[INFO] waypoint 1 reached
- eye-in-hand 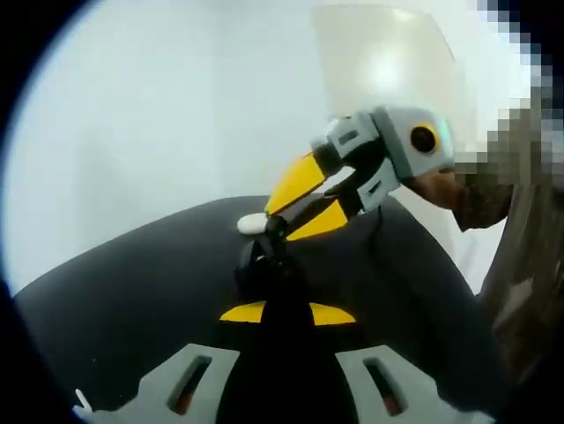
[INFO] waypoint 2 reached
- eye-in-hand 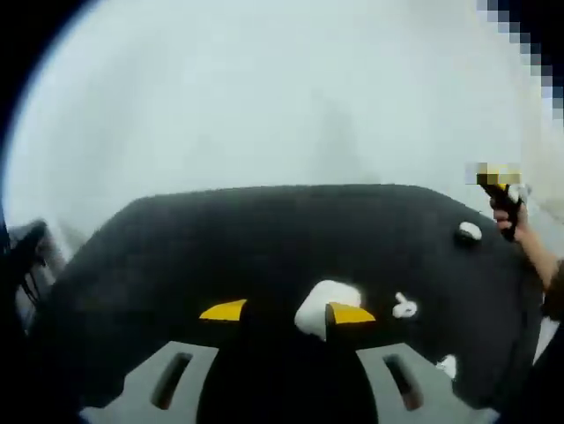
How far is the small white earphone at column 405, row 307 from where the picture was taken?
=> 13.7 cm.
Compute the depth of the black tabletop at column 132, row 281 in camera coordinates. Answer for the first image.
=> 16.1 cm.
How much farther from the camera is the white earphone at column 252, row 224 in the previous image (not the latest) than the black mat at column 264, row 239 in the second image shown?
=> 4.9 cm.
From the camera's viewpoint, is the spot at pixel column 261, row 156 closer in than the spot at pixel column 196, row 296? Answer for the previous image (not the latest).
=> No.
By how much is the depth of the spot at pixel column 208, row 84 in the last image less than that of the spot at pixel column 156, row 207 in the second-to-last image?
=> 13.1 cm.
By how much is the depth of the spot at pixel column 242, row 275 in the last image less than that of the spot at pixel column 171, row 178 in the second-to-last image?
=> 38.4 cm.
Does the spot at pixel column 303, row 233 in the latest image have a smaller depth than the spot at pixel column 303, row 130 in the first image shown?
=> Yes.
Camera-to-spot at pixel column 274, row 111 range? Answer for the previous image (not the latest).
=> 62.2 cm.
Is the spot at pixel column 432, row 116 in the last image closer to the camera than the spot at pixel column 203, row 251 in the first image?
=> No.
